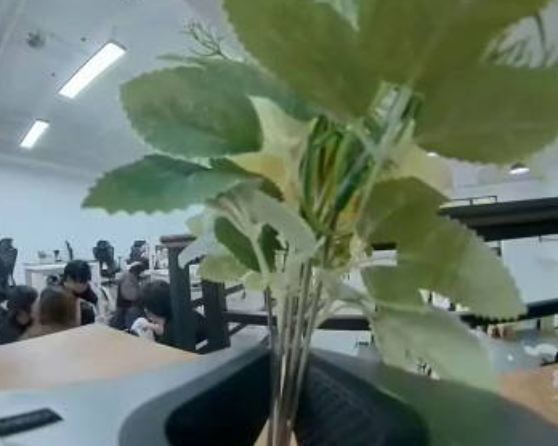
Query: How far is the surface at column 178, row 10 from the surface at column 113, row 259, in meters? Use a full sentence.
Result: In the real scene, the surface at column 178, row 10 and the surface at column 113, row 259 are separated by 5.126m, point to point.
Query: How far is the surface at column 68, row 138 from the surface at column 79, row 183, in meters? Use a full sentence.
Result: In the real scene, the surface at column 68, row 138 and the surface at column 79, row 183 are separated by 1.114m, point to point.
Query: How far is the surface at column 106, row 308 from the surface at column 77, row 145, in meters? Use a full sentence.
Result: In the real scene, the surface at column 106, row 308 and the surface at column 77, row 145 are separated by 4.132m, point to point.
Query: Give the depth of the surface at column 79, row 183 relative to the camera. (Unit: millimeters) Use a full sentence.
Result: The surface at column 79, row 183 appears at a camera distance of 4946mm.
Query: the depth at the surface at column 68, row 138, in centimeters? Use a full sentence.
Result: In this image, the depth of the surface at column 68, row 138 is roughly 449.8cm.
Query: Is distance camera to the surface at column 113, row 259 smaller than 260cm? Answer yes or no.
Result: No.
